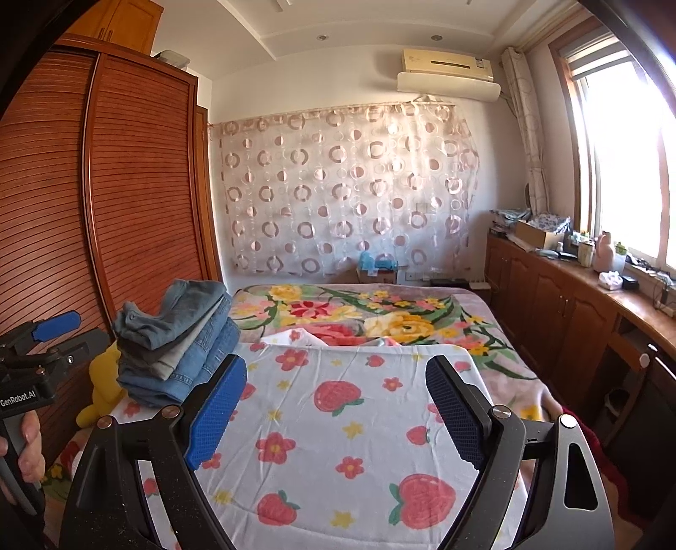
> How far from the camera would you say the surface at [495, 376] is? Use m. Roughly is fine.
0.80 m
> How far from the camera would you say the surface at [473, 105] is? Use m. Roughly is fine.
1.67 m
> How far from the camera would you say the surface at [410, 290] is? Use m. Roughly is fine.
1.57 m
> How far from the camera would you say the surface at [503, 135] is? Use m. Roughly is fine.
1.71 m
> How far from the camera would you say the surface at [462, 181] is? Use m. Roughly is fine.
1.93 m
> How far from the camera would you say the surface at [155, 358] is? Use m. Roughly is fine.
0.37 m
